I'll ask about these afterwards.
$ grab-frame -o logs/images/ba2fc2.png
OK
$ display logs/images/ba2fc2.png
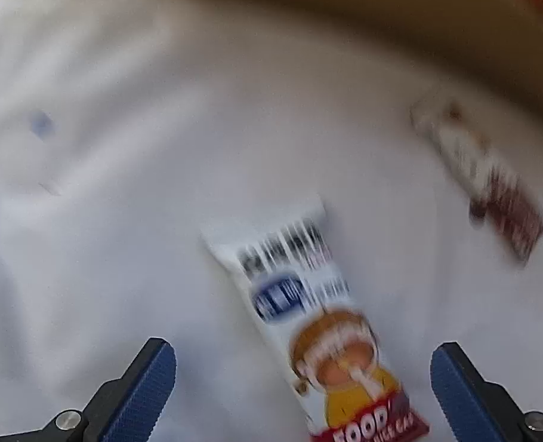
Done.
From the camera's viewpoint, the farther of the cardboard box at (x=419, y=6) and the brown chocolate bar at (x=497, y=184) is the brown chocolate bar.
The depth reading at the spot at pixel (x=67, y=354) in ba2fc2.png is 116 millimetres.
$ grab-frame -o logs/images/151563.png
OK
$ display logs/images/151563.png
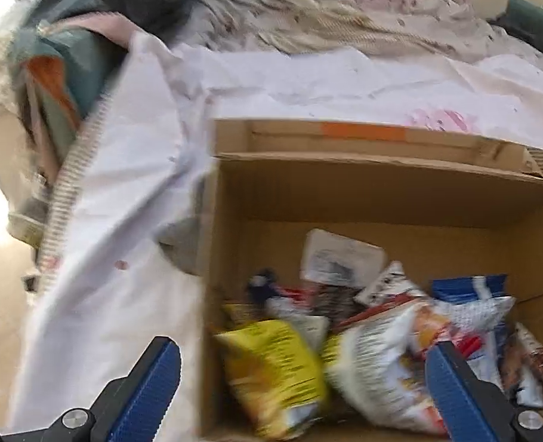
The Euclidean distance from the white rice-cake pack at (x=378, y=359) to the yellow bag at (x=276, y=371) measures 61 millimetres.
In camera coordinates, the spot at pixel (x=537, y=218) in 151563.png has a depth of 271 millimetres.
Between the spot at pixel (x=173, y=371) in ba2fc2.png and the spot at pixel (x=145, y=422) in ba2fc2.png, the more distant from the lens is the spot at pixel (x=173, y=371) in ba2fc2.png.
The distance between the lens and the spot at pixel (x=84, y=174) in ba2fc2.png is 133 millimetres.
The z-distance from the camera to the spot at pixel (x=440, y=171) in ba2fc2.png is 148 millimetres.
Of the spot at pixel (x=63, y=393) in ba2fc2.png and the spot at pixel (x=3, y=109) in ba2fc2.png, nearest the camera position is the spot at pixel (x=63, y=393) in ba2fc2.png.
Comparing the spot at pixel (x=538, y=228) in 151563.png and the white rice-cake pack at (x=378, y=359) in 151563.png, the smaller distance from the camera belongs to the white rice-cake pack at (x=378, y=359) in 151563.png.
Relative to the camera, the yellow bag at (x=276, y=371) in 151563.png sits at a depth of 209 millimetres.
